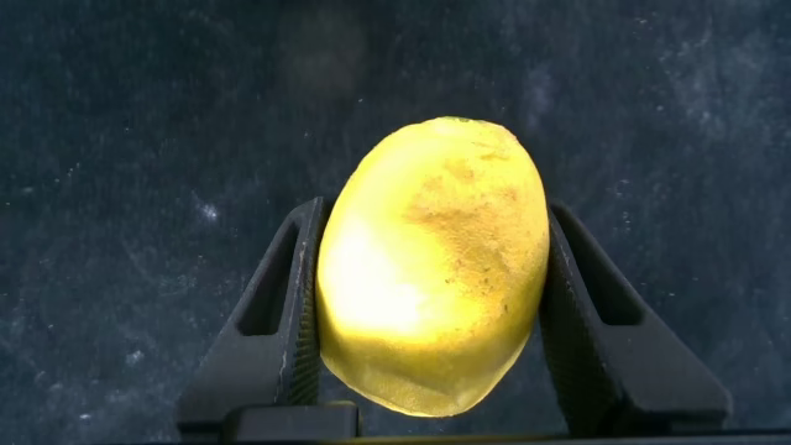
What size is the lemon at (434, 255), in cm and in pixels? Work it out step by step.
Real span ≈ 6.7 cm
Endpoints: (393, 410), (470, 121)
Apparent span = √((470 - 393)² + (410 - 121)²) = 299 px
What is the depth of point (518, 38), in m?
0.154
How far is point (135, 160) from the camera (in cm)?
12.1
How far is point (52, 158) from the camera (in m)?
0.115
